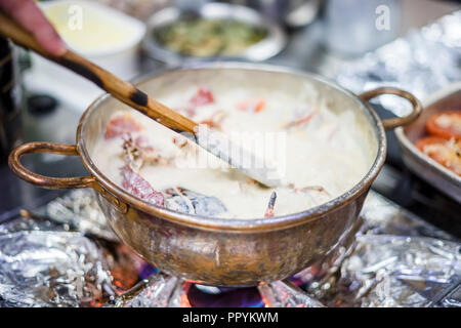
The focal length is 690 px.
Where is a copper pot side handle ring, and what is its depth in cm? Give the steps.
Location: (43, 178)
Opposite edges: (9, 154), (94, 181)
Size in pixels = √((94 − 9)² + (181 − 154)²) = 89 px
Real size ≈ 8.6 cm
Distance from the camera = focal length × real size ÷ size in pixels = 690 × 8.6 ÷ 89 = 66.7 cm
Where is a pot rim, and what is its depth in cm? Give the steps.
Location: (240, 221)
Opposite edges: (83, 163), (381, 163)
Size in pixels = 381 − 83 = 298 px
Real size ≈ 26.7 cm
Distance from the camera = focal length × real size ÷ size in pixels = 690 × 26.7 ÷ 298 = 61.8 cm
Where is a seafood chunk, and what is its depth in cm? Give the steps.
Location: (193, 202)
Opposite edges: (165, 194), (226, 210)
Size in pixels = √((226 − 165)² + (210 − 194)²) = 63 px
Real size ≈ 6.3 cm
Distance from the camera = focal length × real size ÷ size in pixels = 690 × 6.3 ÷ 63 = 69.0 cm
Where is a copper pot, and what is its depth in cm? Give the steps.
Location: (215, 235)
Opposite edges: (15, 173), (375, 176)
Size in pixels = √((375 − 15)² + (176 − 173)²) = 360 px
Real size ≈ 33.9 cm
Distance from the camera = focal length × real size ÷ size in pixels = 690 × 33.9 ÷ 360 = 65.0 cm
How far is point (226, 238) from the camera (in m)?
0.616
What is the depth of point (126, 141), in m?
0.772
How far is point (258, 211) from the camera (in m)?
0.696
